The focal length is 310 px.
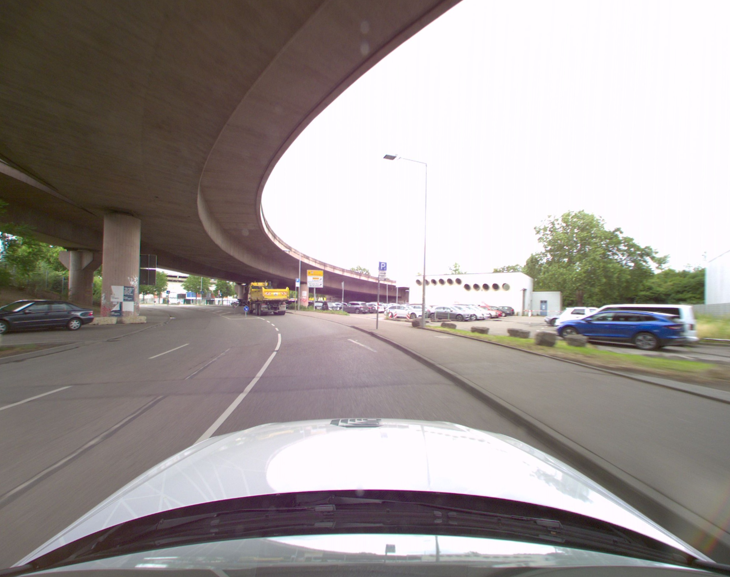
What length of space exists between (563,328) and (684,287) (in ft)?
224

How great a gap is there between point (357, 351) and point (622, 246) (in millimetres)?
60135

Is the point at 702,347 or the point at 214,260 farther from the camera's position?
the point at 214,260

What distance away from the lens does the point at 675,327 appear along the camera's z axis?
1296 cm

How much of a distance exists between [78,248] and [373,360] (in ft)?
130

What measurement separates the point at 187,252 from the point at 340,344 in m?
29.0

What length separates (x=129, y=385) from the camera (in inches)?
225

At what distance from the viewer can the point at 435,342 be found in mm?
10231

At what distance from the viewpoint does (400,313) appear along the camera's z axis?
110 ft

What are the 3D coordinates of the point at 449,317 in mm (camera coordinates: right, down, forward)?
(7709, 2645, 29208)

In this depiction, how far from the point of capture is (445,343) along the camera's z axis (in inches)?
391

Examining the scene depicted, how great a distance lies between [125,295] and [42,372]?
596 inches

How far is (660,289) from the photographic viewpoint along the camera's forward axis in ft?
205

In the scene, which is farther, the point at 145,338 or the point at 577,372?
the point at 145,338

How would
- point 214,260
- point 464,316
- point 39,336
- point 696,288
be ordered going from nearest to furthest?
1. point 39,336
2. point 464,316
3. point 214,260
4. point 696,288

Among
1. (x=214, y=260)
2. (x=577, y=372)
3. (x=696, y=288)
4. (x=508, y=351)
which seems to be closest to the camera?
(x=577, y=372)

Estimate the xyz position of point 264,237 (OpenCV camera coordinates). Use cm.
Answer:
(-1105, -548, 3369)

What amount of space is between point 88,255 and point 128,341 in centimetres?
2885

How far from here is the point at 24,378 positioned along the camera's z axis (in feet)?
21.1

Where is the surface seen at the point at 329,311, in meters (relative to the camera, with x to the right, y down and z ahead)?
(-3.82, 2.41, 32.90)

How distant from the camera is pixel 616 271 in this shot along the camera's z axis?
1946 inches

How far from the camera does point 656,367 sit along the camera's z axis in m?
6.64
